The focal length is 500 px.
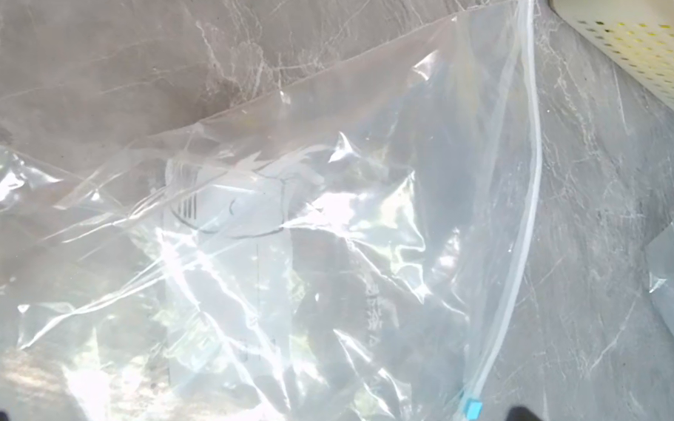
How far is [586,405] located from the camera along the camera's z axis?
44.4 centimetres

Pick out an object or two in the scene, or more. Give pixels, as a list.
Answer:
- clear zip-top bag [219, 260]

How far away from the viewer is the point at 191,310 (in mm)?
263

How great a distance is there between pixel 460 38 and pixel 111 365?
27.9 cm

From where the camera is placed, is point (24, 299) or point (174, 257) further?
point (174, 257)

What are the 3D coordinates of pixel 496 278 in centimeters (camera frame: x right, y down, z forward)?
(10.7, 4.2, 37.6)

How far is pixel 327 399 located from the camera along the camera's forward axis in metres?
0.316

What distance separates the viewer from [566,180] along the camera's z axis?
402 millimetres

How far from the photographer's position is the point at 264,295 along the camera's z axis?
0.932 feet

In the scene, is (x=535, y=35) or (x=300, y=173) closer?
(x=300, y=173)

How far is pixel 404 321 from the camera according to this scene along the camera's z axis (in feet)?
1.111

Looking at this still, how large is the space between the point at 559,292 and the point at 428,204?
0.474ft

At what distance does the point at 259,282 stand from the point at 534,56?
0.247 m

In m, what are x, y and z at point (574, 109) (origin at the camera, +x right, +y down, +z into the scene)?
(0.173, -0.073, 0.398)

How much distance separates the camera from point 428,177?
334 mm

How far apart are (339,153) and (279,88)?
5.3 centimetres

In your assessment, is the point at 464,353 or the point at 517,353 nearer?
the point at 464,353

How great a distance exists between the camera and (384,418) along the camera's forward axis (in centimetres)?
34.0
